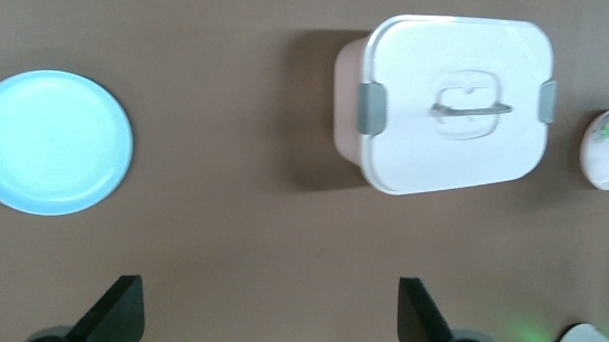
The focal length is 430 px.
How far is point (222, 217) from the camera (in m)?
0.659
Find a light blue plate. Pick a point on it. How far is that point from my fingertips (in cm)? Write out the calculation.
Where the fingertips would meet: pixel (270, 301), depth: about 16.4 cm
Light blue plate: pixel (46, 135), depth: about 55.4 cm
Ahead = object depth - fingertip depth = 55.4 - 16.4 = 39.0 cm
Right of the fingertips: about -31.3 cm
Down from the fingertips: about -6.5 cm
Straight-line distance = sqrt(ahead^2 + right^2 + down^2) = sqrt(39.0^2 + (-31.3)^2 + (-6.5)^2) = 50.4 cm
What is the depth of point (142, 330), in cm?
15.4
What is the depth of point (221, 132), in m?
0.640
